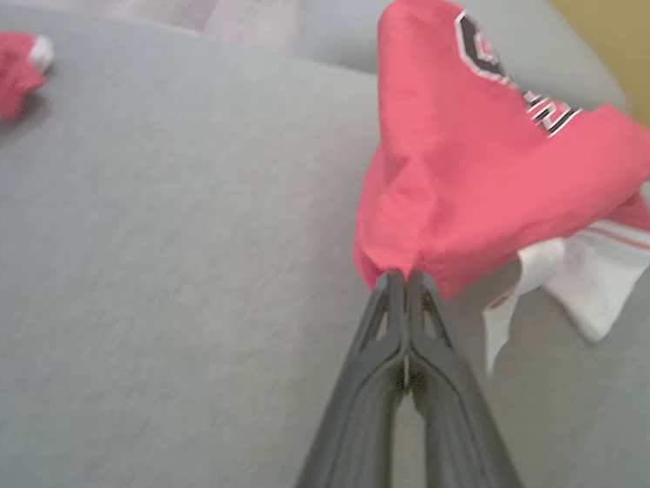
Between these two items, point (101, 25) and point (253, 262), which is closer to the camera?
point (253, 262)

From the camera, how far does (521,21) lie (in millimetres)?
725

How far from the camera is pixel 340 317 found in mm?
227

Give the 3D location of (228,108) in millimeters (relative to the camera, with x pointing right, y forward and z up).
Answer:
(-69, 330, 100)

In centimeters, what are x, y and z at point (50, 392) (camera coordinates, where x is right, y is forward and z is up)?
(-11.0, 19.0, -6.0)

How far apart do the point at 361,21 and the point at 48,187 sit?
1.682ft

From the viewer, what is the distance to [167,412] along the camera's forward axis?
190mm

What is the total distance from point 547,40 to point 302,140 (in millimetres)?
643

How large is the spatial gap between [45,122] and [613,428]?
0.386m

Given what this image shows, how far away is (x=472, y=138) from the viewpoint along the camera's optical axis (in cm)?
18.7

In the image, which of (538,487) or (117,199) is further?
(117,199)

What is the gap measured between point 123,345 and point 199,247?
0.200 ft

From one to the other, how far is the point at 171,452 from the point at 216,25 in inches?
51.24

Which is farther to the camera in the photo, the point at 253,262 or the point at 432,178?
the point at 253,262

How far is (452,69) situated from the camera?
0.715 ft

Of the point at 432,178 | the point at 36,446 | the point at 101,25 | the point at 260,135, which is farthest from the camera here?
the point at 101,25

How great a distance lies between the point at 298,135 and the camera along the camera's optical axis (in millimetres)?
322

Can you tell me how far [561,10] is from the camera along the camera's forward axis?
99.7 centimetres

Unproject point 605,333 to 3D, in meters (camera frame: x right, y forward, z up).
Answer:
(0.176, 0.241, -0.057)

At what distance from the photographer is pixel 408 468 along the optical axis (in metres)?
0.179

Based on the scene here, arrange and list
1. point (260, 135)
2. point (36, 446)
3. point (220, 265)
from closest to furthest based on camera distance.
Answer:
point (36, 446)
point (220, 265)
point (260, 135)

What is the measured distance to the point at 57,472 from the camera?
17.4 centimetres

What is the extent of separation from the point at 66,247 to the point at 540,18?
35.81 inches
